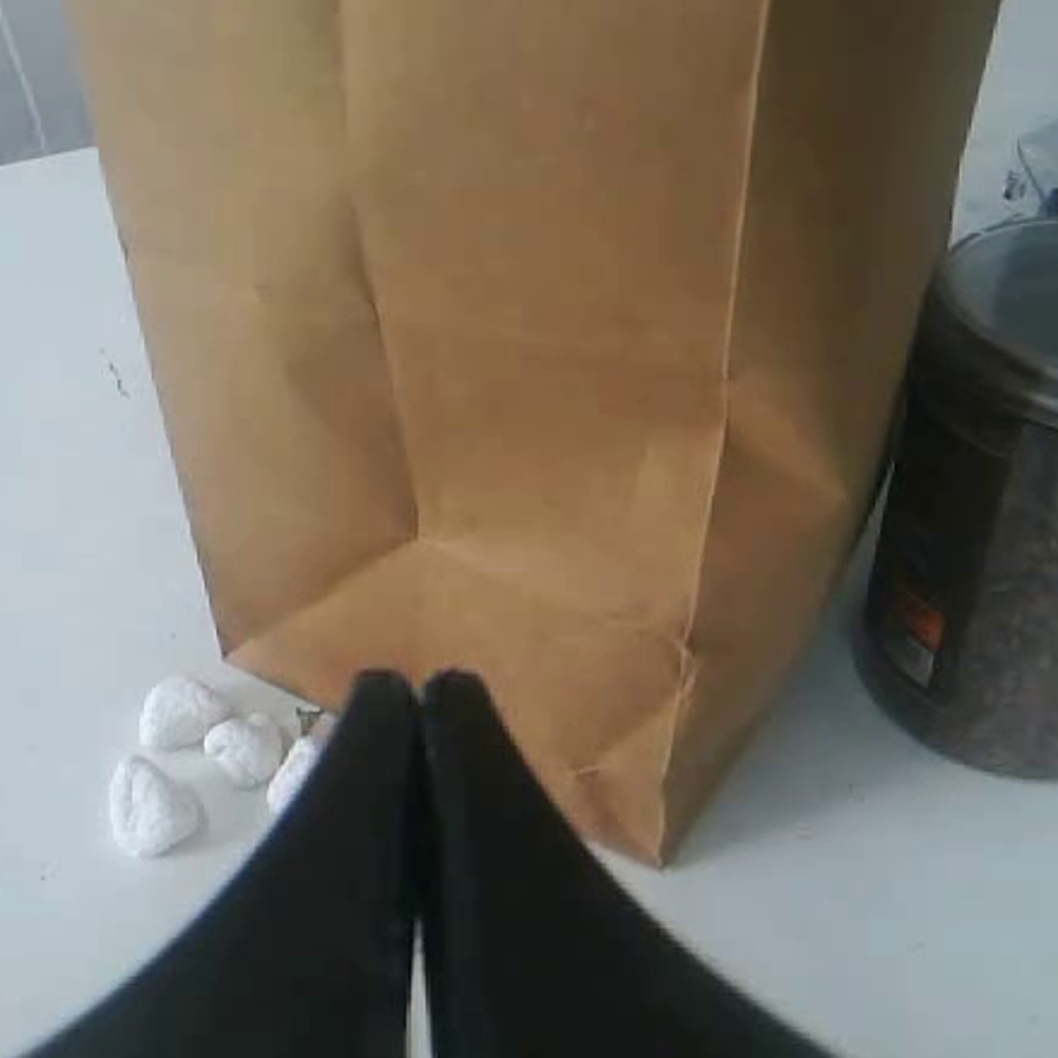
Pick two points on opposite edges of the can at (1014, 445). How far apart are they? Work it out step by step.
Actual size ≈ 13.5 cm
Edge pixels: (1014, 220), (1014, 775)
Size in the image = 775 − 220 = 555 px
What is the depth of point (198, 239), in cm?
22.6
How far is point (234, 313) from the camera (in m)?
0.233
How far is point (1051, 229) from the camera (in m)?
0.281
